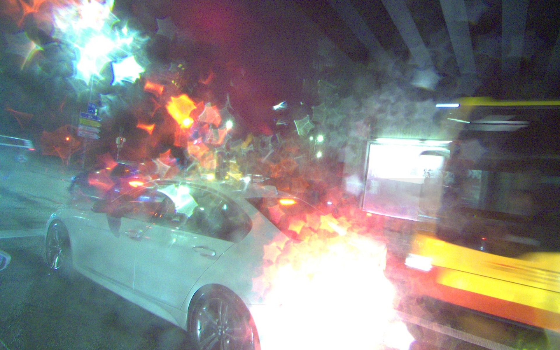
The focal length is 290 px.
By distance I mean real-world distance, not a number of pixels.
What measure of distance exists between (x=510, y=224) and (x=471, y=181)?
0.68 metres

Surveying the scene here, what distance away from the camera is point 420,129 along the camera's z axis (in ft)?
33.2

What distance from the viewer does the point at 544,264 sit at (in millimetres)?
3257

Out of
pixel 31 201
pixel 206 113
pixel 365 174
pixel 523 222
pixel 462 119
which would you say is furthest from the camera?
pixel 206 113

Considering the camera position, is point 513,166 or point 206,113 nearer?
point 513,166

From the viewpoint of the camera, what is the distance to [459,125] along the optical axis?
3.85 m

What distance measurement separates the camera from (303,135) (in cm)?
3598

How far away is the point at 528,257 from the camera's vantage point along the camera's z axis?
3.37 m

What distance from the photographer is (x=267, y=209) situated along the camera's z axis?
2683 millimetres

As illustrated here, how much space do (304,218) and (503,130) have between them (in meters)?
2.74

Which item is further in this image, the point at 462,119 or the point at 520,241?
the point at 462,119

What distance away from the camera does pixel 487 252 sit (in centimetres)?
350

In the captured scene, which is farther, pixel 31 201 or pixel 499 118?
pixel 31 201

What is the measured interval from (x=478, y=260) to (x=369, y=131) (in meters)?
7.99

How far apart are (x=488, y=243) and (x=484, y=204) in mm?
462

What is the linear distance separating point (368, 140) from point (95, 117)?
2404 cm

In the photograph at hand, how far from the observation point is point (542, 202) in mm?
3385

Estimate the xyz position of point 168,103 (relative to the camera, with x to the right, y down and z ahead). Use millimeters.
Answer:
(-24970, -16898, 63508)

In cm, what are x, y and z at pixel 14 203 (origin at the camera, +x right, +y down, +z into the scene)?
(-708, 53, 764)

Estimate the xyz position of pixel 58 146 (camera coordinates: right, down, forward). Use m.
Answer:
(-34.26, -5.42, 44.26)

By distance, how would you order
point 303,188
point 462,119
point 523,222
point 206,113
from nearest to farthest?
point 523,222 → point 462,119 → point 303,188 → point 206,113

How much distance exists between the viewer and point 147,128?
40974mm

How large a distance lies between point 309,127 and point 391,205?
2794 centimetres
